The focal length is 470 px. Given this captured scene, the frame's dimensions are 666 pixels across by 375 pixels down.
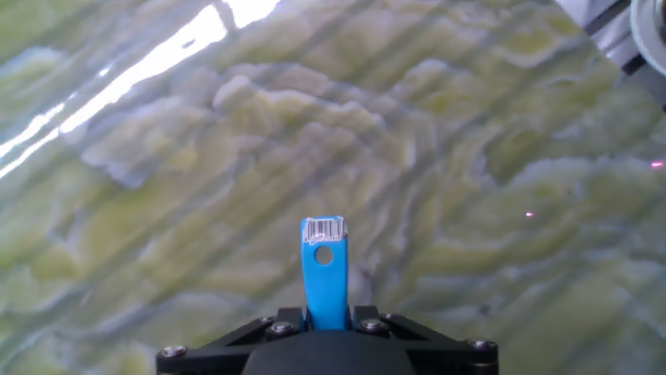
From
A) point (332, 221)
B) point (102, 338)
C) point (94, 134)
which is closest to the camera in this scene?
point (332, 221)

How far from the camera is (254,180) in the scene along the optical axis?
0.318 meters

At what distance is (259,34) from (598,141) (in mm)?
247

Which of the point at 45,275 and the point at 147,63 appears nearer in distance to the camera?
the point at 45,275

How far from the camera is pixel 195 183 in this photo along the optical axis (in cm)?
31.7

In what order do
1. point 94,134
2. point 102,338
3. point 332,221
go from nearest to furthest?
point 332,221, point 102,338, point 94,134

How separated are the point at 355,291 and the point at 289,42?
178 millimetres

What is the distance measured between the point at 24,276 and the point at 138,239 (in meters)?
0.076

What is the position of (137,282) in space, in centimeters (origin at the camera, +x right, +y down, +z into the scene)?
(-12.8, 6.5, 30.6)

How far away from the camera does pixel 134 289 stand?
0.305 m

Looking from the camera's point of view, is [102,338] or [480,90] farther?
[480,90]

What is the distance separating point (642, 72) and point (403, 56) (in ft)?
0.559

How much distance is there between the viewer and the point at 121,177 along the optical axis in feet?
1.039

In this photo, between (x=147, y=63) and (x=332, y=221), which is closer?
(x=332, y=221)

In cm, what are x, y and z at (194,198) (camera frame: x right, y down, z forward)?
(-9.5, 1.0, 31.5)

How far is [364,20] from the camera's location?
1.106 feet

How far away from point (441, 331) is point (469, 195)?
0.091 m

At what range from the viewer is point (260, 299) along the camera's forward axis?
306 mm

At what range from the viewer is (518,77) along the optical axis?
0.332m

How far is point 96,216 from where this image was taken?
1.025 feet

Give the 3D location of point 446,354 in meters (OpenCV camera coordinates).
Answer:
(0.028, 0.043, 0.118)

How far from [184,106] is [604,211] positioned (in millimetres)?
294

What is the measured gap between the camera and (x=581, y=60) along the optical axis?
1.098 ft
